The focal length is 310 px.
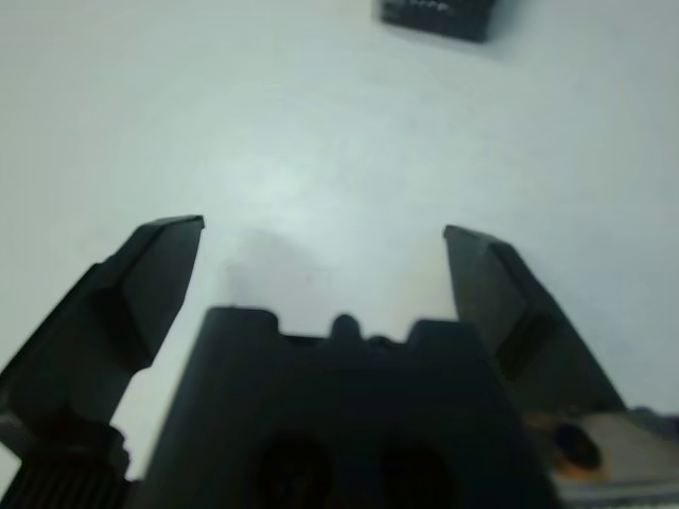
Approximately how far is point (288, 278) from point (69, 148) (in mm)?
135

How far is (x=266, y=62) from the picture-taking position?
0.15 m

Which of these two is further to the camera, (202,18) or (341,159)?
(202,18)

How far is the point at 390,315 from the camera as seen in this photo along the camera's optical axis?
0.12 metres

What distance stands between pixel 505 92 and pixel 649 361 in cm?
11.5

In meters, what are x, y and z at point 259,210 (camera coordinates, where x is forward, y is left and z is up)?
(0.137, 0.027, 0.020)

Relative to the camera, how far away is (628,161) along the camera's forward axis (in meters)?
0.12

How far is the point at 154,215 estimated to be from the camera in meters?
0.14

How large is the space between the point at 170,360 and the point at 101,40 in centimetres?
17.6

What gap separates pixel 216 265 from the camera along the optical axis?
0.436ft

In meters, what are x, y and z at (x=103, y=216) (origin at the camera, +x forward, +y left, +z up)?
(0.148, 0.103, 0.019)

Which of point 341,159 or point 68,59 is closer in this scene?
point 341,159

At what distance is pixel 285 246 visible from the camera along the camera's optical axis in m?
0.13

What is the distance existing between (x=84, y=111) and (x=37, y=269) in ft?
0.27

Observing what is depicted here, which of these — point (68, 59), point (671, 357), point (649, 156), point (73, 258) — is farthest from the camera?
point (68, 59)

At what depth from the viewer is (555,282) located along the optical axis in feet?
0.36

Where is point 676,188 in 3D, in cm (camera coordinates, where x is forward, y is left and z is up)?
(11.3, -13.5, 2.6)

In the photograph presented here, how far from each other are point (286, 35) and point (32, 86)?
0.15 meters

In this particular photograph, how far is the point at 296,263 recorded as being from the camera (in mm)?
127

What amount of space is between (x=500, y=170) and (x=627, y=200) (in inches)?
1.82

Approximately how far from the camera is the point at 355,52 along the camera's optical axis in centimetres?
14.5

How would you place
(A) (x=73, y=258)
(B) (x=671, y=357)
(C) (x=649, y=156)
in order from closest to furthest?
(B) (x=671, y=357)
(C) (x=649, y=156)
(A) (x=73, y=258)

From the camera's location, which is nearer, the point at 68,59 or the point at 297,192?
the point at 297,192
